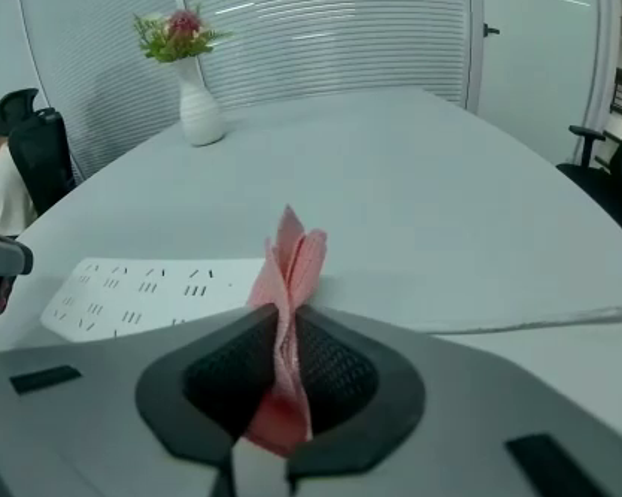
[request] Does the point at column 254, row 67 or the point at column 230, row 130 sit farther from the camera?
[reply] The point at column 254, row 67.
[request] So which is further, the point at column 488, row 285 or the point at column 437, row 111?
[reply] The point at column 437, row 111.
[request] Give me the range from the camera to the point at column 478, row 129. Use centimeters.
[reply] 35.0cm.
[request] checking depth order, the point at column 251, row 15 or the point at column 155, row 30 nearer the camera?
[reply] The point at column 155, row 30.
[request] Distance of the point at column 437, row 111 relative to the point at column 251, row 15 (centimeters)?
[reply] 74.1cm.
